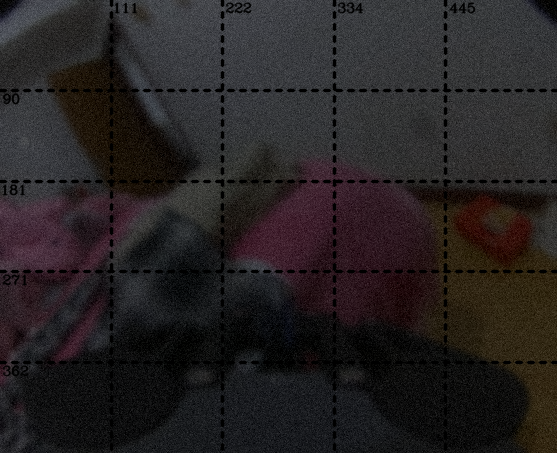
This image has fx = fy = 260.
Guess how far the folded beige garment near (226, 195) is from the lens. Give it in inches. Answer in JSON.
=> {"estimate_in": 9.0}
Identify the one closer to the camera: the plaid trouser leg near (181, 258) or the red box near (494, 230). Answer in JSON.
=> {"estimate": "plaid trouser leg"}
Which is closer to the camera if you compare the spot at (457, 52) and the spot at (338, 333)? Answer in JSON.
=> {"estimate": "spot at (338, 333)"}
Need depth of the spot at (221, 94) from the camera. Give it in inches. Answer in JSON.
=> {"estimate_in": 49.8}
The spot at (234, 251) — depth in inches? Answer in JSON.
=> {"estimate_in": 8.5}
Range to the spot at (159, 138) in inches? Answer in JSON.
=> {"estimate_in": 96.8}
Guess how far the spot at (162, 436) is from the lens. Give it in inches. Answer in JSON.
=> {"estimate_in": 1.4}
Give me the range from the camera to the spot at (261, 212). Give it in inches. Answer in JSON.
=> {"estimate_in": 9.3}
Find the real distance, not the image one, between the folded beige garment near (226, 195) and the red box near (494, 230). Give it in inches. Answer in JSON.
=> {"estimate_in": 31.3}
